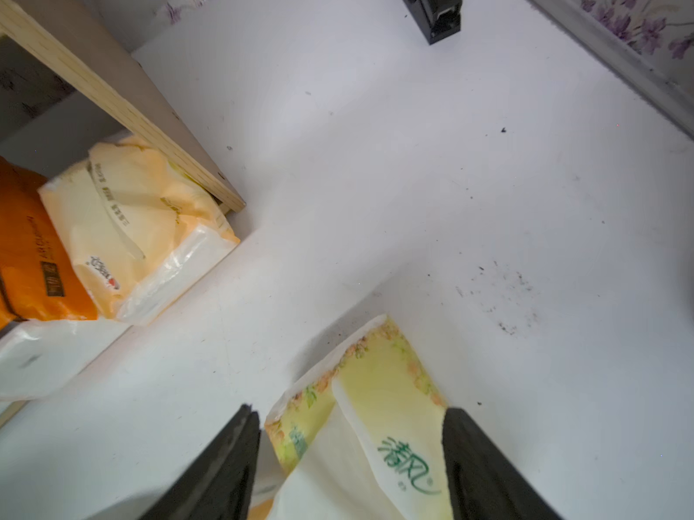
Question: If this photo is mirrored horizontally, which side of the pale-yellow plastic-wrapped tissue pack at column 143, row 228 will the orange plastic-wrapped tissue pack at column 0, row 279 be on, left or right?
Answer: Right.

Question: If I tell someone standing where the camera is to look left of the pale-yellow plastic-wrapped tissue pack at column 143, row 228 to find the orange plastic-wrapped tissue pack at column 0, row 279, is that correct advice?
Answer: Yes.

